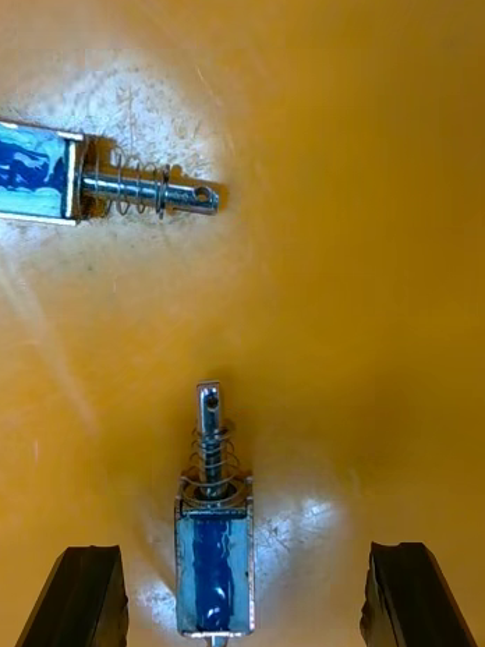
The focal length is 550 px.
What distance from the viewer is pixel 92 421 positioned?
0.381 feet

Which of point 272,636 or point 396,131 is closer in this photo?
point 396,131

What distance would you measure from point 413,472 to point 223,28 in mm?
97

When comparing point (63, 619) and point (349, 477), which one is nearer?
point (63, 619)

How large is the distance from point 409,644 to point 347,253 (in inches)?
2.58

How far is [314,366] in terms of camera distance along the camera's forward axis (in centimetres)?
11.3

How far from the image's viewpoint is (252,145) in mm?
100

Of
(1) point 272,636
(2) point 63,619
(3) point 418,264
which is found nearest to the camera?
(2) point 63,619

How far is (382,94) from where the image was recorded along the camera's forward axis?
9.7 centimetres

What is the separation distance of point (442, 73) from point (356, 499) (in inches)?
3.49

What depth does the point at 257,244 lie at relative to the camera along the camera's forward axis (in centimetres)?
10.5

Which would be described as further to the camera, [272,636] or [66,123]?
[272,636]

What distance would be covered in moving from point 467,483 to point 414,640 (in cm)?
4.9

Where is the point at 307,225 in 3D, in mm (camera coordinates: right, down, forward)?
(12, -19, 104)

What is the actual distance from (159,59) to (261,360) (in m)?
0.060

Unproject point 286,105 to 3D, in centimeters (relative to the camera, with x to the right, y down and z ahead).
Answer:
(0.8, -4.0, 9.8)

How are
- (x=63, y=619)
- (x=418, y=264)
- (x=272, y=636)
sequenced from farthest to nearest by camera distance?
(x=272, y=636)
(x=418, y=264)
(x=63, y=619)

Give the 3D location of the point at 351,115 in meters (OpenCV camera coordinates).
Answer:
(0.020, -0.038, 0.098)

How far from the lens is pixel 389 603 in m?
0.089

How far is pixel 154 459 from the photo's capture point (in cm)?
11.9

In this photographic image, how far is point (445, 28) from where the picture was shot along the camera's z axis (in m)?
0.094

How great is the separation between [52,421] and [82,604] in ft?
0.129

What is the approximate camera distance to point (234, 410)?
0.115 meters
